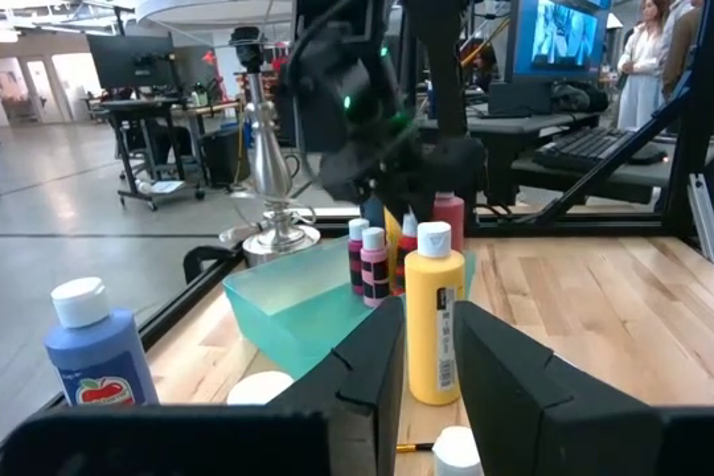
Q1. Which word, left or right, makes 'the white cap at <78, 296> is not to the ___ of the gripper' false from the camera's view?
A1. Left.

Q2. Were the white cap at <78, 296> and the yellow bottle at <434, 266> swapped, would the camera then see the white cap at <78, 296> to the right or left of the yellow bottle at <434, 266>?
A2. Right.

